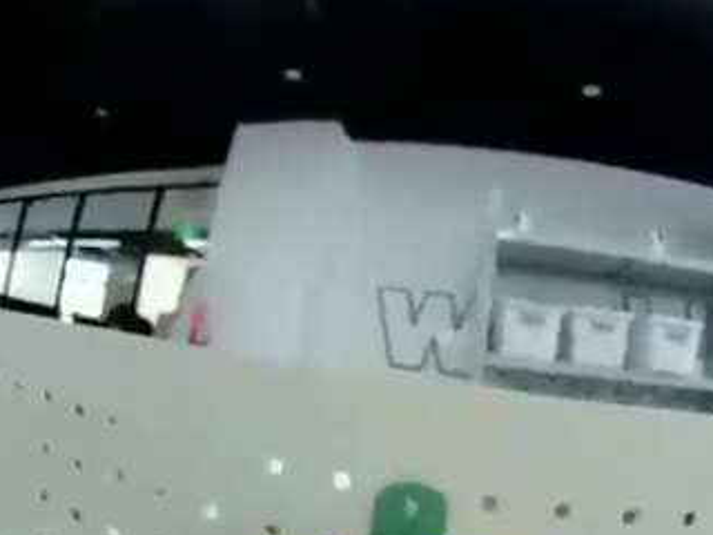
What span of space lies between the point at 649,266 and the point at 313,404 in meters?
2.33

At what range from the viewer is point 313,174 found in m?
2.93

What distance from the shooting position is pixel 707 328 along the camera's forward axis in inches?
89.69

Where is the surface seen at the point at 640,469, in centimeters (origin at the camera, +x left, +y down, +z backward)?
(-9.6, 6.6, -12.8)

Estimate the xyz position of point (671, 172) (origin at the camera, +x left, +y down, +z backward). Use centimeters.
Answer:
(-210.9, -72.0, -266.0)

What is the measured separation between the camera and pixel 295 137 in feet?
9.97

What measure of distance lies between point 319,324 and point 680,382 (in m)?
1.93

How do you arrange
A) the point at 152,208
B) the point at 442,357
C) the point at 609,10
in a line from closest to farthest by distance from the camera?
the point at 609,10 < the point at 442,357 < the point at 152,208

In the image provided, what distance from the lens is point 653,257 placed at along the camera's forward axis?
1.89 metres

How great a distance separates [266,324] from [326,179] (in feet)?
3.15

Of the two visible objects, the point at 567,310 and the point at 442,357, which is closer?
the point at 567,310

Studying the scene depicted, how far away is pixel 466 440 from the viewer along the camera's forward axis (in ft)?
0.47

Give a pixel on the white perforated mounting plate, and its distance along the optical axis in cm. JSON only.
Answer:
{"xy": [74, 516], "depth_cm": 17.2}

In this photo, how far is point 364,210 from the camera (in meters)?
2.87

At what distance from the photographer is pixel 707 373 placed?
2204mm

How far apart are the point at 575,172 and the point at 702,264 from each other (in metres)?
1.07

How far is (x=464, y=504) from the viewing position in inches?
5.50

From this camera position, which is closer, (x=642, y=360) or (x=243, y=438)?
(x=243, y=438)
